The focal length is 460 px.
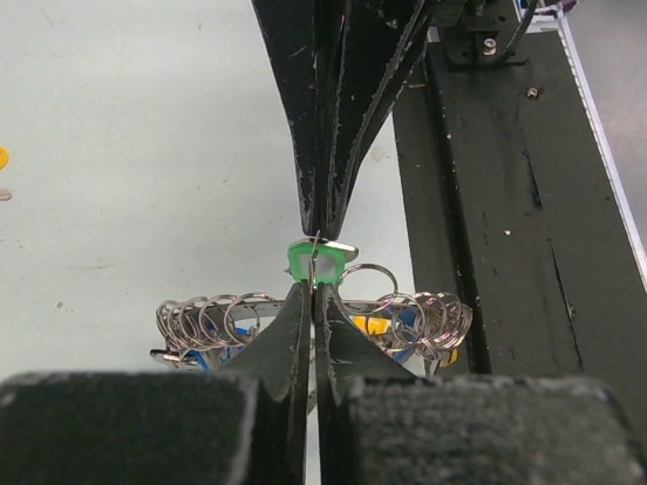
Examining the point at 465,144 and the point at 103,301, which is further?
the point at 465,144

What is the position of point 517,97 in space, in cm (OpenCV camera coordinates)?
(16.3, -12.2, 38.4)

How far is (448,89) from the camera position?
0.39 metres

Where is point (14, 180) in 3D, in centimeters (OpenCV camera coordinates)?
(-24.2, -4.8, 35.2)

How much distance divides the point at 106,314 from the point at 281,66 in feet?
0.85

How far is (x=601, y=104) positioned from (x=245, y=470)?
0.44m

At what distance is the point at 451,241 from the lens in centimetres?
34.7

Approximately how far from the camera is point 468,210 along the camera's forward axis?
1.140 ft

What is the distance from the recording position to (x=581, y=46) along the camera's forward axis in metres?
0.41

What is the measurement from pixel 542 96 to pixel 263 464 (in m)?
0.41

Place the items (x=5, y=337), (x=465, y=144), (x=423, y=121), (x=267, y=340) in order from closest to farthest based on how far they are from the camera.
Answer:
(x=267, y=340)
(x=5, y=337)
(x=465, y=144)
(x=423, y=121)

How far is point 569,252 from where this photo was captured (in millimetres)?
333

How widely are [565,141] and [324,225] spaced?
0.30m

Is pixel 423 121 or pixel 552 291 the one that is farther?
pixel 423 121

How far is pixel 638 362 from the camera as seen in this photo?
11.97 inches

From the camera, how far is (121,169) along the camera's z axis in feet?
1.17

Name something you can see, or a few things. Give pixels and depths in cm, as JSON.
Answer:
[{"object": "green key", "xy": [315, 261], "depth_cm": 16.5}]

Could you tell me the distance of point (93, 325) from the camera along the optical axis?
1.023 ft
